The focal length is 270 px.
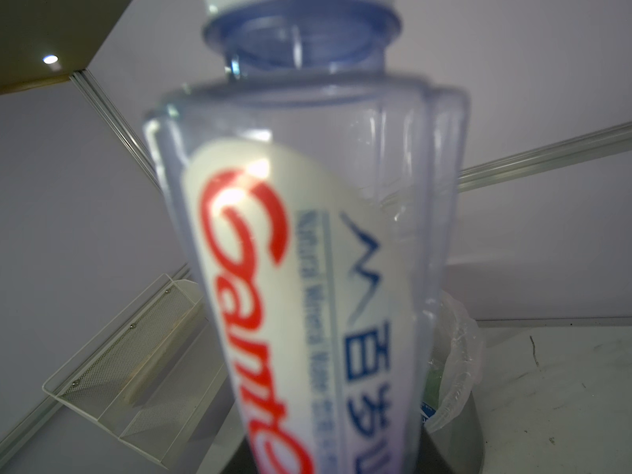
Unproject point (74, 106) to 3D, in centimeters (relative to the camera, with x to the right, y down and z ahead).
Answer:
(-62.1, -31.7, 72.3)

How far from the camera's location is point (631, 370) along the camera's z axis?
18.00 inches

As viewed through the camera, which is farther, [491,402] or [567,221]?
[491,402]

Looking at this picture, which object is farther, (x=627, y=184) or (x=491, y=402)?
(x=491, y=402)

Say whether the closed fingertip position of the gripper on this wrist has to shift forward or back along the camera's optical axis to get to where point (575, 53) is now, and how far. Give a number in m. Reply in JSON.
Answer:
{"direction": "forward", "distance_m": 0.251}

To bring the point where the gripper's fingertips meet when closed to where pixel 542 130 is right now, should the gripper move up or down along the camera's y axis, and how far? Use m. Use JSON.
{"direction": "up", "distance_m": 0.212}

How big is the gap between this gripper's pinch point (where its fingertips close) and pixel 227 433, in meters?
0.91

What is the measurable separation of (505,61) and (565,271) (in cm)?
42.5

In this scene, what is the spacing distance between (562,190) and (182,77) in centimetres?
81.2

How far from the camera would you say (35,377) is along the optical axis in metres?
0.60

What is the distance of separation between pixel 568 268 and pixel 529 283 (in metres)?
0.08

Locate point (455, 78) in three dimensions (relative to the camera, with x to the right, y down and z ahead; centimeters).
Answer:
(23.1, -24.5, 41.8)

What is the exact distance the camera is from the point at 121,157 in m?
0.79

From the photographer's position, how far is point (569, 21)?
332mm

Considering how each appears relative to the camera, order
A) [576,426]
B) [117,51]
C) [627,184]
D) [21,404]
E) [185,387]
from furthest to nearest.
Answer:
1. [185,387]
2. [117,51]
3. [21,404]
4. [576,426]
5. [627,184]

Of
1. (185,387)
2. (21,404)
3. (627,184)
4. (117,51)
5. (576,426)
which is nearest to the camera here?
(627,184)

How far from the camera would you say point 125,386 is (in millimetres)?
601

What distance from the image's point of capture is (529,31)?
0.35 m

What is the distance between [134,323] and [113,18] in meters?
0.66

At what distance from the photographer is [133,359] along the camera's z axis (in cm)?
69.6

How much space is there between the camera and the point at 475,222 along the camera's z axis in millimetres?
547

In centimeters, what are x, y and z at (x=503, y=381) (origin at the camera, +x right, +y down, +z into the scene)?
(40.0, 28.8, 55.0)

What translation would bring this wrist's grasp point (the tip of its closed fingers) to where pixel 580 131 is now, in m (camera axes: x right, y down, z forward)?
(0.417, -0.205, 0.296)

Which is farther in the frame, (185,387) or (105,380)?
(185,387)

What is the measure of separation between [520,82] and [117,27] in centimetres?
82.4

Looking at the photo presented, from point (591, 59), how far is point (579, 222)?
26.5 centimetres

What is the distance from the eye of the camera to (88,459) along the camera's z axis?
641 mm
